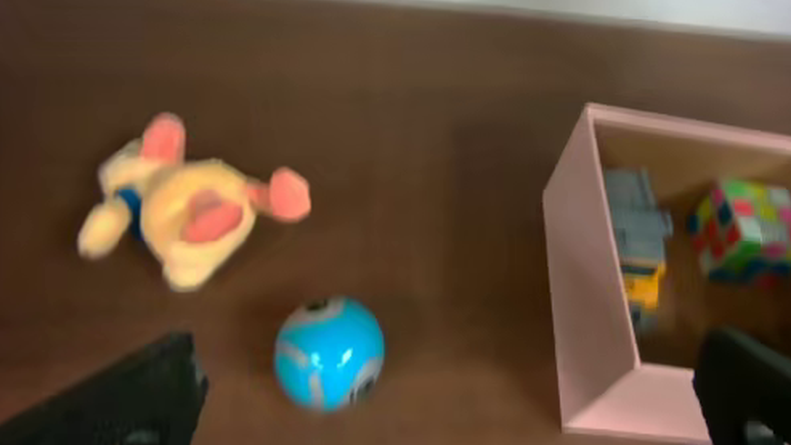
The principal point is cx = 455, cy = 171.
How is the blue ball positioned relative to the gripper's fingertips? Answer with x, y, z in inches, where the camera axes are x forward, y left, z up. (6.6, 2.5, -2.1)
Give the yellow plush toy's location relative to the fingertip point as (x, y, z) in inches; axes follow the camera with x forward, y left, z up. (7.8, 6.0, 0.6)
